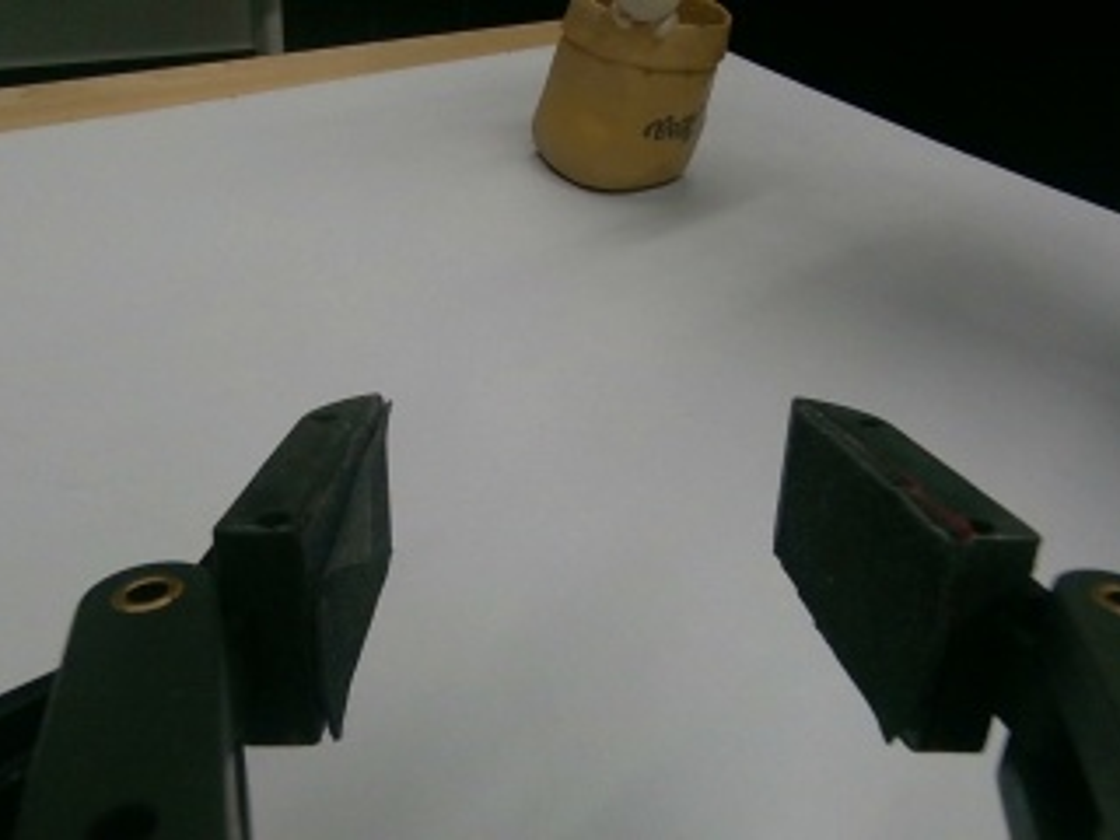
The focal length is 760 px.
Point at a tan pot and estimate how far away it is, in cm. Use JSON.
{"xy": [621, 110], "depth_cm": 34.1}
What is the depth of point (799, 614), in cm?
20.2
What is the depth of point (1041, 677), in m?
0.06
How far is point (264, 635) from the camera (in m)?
0.07
